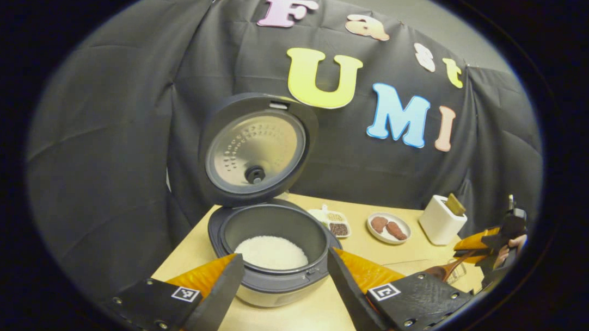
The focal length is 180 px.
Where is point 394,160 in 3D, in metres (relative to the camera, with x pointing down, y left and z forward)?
(-0.034, -0.526, 0.804)

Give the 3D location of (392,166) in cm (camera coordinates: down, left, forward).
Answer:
(0.2, -51.4, 81.3)

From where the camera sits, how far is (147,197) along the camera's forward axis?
0.56 metres

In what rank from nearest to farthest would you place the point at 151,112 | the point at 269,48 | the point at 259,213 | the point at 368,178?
the point at 259,213 → the point at 151,112 → the point at 269,48 → the point at 368,178

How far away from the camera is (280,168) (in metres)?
0.40

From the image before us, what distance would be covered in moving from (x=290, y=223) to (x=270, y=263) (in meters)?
0.12

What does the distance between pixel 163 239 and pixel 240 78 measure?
0.98m

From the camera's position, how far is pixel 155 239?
57.6 cm

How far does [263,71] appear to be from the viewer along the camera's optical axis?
662 mm

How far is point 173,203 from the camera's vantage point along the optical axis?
79.1cm

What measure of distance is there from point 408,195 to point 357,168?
1.395 ft

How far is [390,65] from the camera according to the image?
0.65 meters

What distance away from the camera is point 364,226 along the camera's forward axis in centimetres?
64.1

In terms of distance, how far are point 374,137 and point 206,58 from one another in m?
0.92

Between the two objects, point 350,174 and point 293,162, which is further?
point 350,174

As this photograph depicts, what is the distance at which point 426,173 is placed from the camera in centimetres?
82.7

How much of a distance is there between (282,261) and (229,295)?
298 mm

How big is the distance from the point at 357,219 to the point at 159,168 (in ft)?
3.08

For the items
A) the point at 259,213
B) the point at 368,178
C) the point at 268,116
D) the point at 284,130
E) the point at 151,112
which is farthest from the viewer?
the point at 368,178

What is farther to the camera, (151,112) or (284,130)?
(151,112)

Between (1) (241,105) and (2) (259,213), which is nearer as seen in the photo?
(1) (241,105)

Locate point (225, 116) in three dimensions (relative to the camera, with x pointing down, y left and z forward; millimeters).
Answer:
(-83, 99, 231)

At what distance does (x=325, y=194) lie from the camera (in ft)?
2.81
